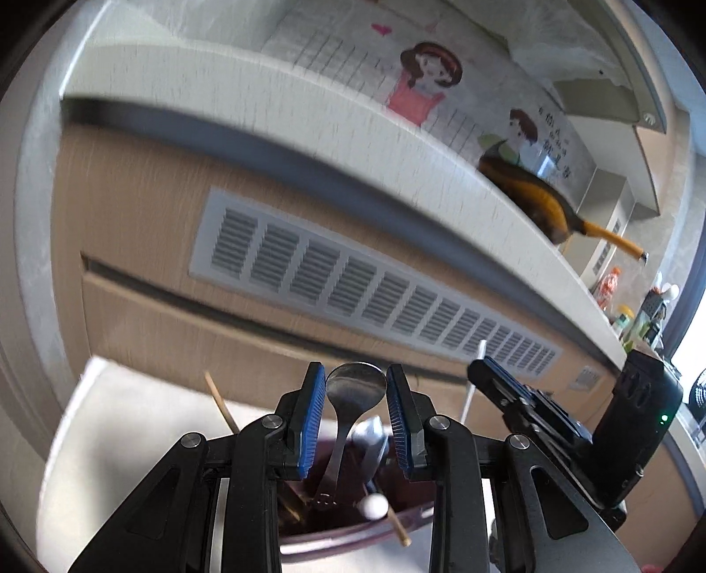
Straight-line distance, point (313, 314) to point (561, 268)? Give it in centimetres.
29.4
Which of the two, point (468, 420) or point (166, 448), is further from the camera?
point (468, 420)
Tell me how far into the scene point (570, 311) sits, measured from the camera. Give it in centimetres.
30.5
Point (561, 268) is how far from the camera? Give it in centimetres.
25.7
Measure the straight-line distance from point (166, 448) to point (570, 311). Give it in centimetres.
53.0
